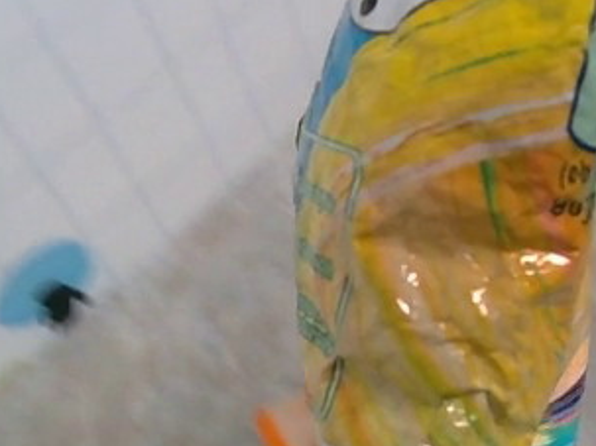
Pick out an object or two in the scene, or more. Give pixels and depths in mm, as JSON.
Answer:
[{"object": "yellow-green packet", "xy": [455, 305], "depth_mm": 73}]

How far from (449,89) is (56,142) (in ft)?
1.94

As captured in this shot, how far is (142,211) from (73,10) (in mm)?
179

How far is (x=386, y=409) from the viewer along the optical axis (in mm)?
73

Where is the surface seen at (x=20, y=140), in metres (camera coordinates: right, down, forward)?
(-0.204, -0.061, 0.614)

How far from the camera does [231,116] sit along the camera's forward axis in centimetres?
73.4

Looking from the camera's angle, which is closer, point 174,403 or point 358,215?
point 358,215

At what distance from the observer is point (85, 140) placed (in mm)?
648

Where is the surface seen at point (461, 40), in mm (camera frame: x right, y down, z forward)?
(17, -19, 79)

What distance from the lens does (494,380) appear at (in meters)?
0.07

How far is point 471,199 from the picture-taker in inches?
2.98

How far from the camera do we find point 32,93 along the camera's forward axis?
61.0cm

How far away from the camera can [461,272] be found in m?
0.07

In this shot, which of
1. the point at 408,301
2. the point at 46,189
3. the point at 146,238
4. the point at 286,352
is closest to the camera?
the point at 408,301

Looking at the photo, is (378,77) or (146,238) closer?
(378,77)

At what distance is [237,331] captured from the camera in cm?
59.1

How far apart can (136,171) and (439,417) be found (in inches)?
25.09
